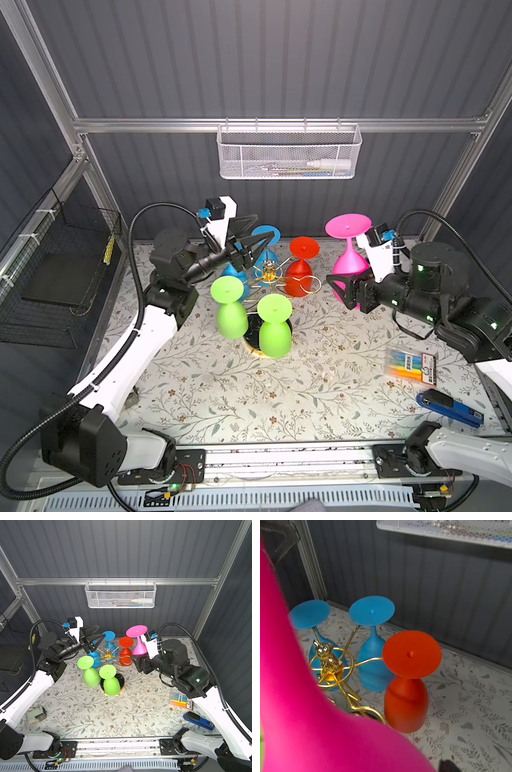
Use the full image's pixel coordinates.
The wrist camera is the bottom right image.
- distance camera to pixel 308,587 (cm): 88.0
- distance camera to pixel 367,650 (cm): 37.1
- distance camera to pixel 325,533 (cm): 71.8
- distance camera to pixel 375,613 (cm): 32.2
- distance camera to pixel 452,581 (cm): 57.7
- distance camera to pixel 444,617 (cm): 66.2
